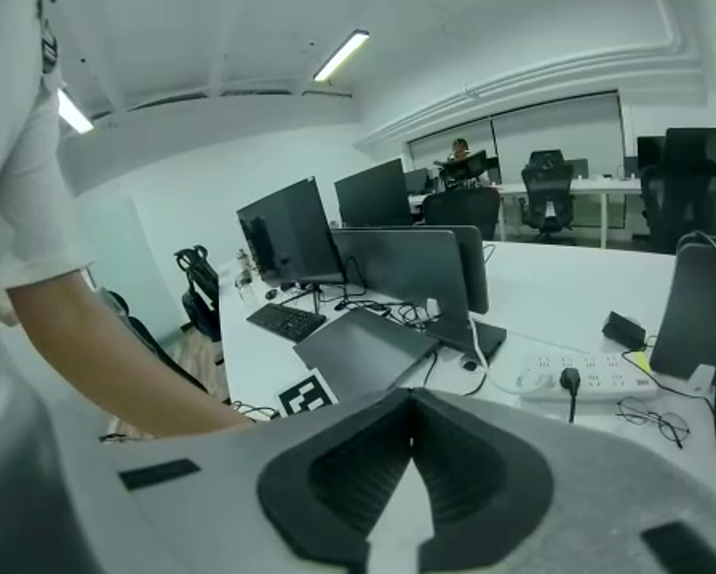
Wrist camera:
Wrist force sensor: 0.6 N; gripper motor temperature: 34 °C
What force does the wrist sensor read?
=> The wrist force sensor reads 0.6 N.
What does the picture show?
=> A gripper's view of an office with white desks holding monitors, a keyboard, cables and a pair of glasses, with a person's arm on the left.
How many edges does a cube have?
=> Twelve
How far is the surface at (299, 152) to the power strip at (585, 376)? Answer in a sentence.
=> The surface at (299, 152) and the power strip at (585, 376) sit about 491 centimeters from each other.
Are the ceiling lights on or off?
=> On
